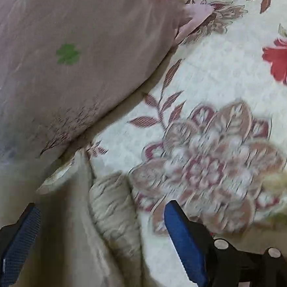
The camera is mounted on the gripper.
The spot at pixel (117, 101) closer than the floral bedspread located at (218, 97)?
no

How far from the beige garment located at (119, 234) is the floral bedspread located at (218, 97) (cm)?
Around 16.0 centimeters, point to point.

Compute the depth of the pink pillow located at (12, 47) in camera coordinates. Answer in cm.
The depth is 13.8 centimeters.

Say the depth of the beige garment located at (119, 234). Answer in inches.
The depth is 6.9 inches.

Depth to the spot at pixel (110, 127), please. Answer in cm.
It's 25.5 centimeters away.

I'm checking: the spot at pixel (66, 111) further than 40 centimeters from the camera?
no

